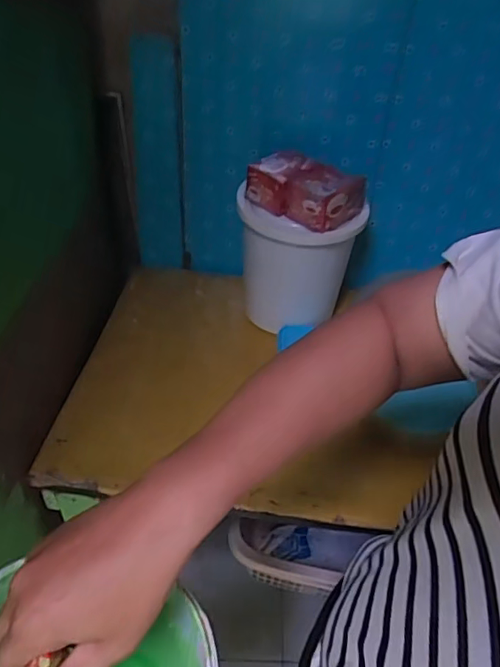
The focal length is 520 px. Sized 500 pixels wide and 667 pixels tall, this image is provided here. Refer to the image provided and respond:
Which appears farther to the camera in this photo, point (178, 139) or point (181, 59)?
point (178, 139)

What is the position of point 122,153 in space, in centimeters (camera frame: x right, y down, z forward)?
(-28.0, -39.2, 114.2)

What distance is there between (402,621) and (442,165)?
95.0cm

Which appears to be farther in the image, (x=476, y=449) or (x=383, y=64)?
(x=383, y=64)

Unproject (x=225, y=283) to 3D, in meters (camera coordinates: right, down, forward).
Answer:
(-0.055, -0.111, 1.167)

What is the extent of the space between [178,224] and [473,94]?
0.669 meters

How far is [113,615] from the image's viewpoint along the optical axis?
282 millimetres

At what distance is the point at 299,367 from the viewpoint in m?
0.377

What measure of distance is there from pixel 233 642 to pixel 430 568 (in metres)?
1.123

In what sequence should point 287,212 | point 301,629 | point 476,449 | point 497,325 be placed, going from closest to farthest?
point 476,449 → point 497,325 → point 287,212 → point 301,629

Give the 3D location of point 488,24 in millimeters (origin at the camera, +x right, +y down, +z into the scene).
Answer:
(437, -565, 957)

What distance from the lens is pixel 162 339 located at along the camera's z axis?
3.510 feet

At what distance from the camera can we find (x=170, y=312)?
1.096 m

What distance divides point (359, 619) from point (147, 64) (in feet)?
3.261

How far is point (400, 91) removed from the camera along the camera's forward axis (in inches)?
38.65

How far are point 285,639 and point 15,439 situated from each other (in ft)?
2.896

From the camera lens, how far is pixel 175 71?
1.003 metres

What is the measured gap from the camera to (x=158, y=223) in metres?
1.221

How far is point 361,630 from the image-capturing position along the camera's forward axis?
35.2 cm

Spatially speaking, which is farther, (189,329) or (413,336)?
(189,329)

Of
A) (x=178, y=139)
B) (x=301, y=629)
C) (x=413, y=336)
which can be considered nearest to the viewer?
(x=413, y=336)

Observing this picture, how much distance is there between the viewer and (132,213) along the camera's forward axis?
1207mm

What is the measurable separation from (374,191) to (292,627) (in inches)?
40.77
